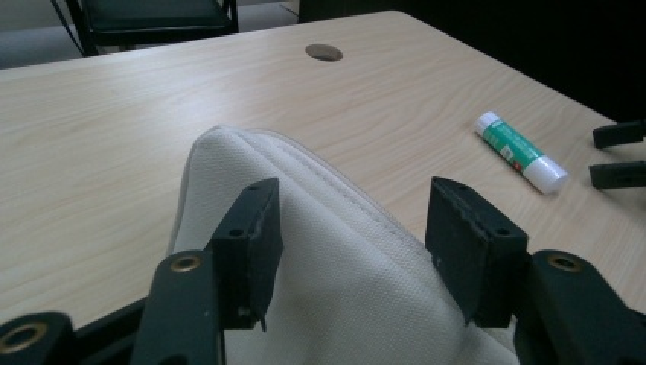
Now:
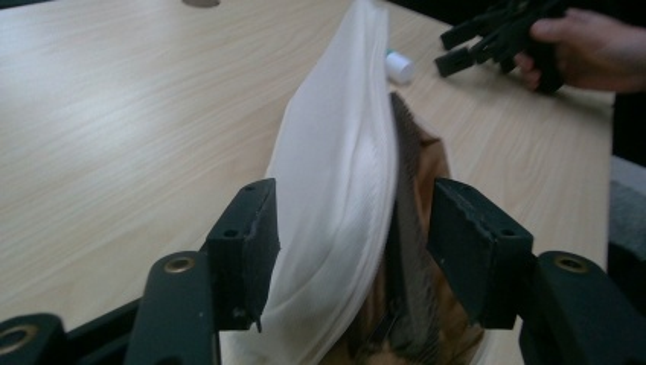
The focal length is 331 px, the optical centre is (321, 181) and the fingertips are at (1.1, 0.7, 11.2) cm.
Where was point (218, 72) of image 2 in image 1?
[339, 147]
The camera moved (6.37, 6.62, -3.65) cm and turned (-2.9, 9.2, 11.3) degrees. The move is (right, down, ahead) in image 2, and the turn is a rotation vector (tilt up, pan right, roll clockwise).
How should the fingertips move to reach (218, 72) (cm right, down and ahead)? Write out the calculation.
In image 1: (339, 147)
Lens distortion: small
Without the rotation = (339, 147) rotated by (2.9, -9.2, -11.3) degrees = (277, 132)
Parallax in y = 132 - 72 = 60 px
Pixels from centre = 132 - 181 = -49 px
Depth = (focal length × move down - pixels from centre × move ahead) / parallax = (331 × 6.62 - (-49) × (-3.65)) / 60 = (2191.22 - 178.85) / 60 = 2012.37 / 60 = 33.5 cm
Right of the camera ≈ -10.5 cm
Down from the camera ≈ -11.2 cm
From the fingertips = (right, down, depth) - fingertips = (-10.5, -11.2, 33.5) - (1.1, 0.7, 11.2) = (-11.6, -11.9, 22.3) cm
Between the fingers? no
